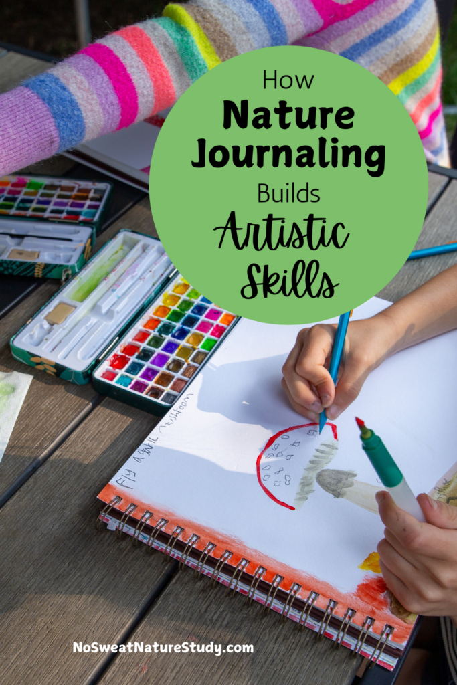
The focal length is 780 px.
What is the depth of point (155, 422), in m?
0.62
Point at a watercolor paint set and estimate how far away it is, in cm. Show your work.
Location: (94, 308)
Endpoints: (31, 366), (160, 243)
Span in the image = sqrt((160 - 31)^2 + (366 - 243)^2) = 178 px
Actual span: about 15.7 cm
Distance from the camera = focal length * actual span / span in the image = 780 * 15.7 / 178 = 68.8 cm
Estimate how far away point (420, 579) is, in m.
0.51
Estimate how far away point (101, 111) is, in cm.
69.4
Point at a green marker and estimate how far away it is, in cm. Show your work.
Location: (390, 473)
Endpoints: (355, 418), (420, 522)
Span in the image = sqrt((420 - 355)^2 + (522 - 418)^2) = 123 px
Actual span: about 7.4 cm
Distance from the camera = focal length * actual span / span in the image = 780 * 7.4 / 123 = 46.9 cm
